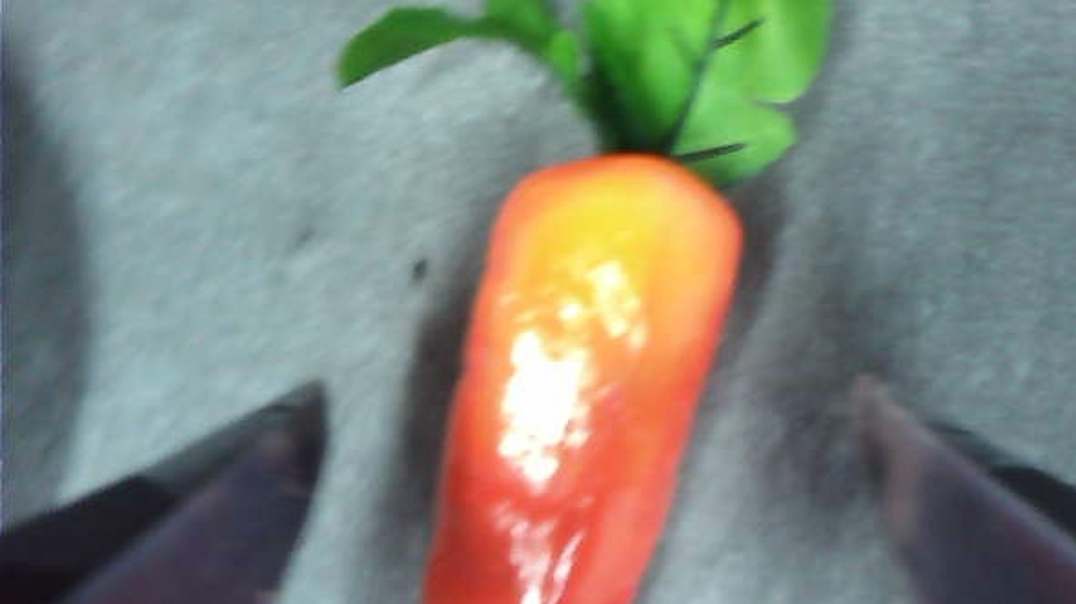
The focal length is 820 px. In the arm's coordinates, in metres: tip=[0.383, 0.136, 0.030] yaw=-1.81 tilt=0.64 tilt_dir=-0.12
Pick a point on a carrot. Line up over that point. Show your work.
Carrot: at (587, 392)
Spot straight below the gripper: (596, 401)
Error right in the image ~ 0.000 m
Error up in the image ~ 0.001 m
Image right, in the arm's axes = (cos(yaw), sin(yaw)) = (cos(-1.81), sin(-1.81)) = (-0.237, -0.972)
Image up, in the arm's axes = (-sin(yaw), cos(yaw)) = (0.972, -0.237)
Move = error right * image right + error up * image up = 0.000 * (-0.237, -0.972) + 0.001 * (0.972, -0.237) = (0.001, 0.000) m
Goal = tip + move = (0.383, 0.136) + (0.001, 0.000) = (0.384, 0.136) m
Distance to move = sqrt(0.001**2 + 0.000**2) = 0.001 m
Lined up already (within 0.02 m)? 0.001 < 0.02, so yes
